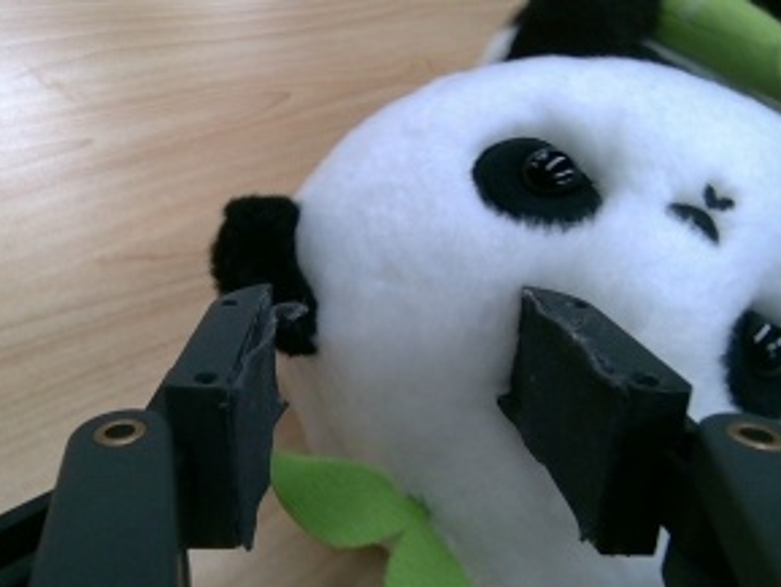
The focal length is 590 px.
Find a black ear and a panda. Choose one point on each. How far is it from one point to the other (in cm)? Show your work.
Black ear: pixel (252, 250), depth ≈ 13.4 cm
Panda: pixel (593, 179), depth ≈ 12.6 cm
Difference across the image ≈ 7.6 cm
Depth difference = 13.4 − 12.6 = 0.8 cm
Distance = √(difference across the image² + depth difference²) = √(7.6² + 0.8²) = 7.6 cm
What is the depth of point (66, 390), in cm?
16.0
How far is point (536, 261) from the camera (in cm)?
10.7
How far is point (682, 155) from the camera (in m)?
0.121
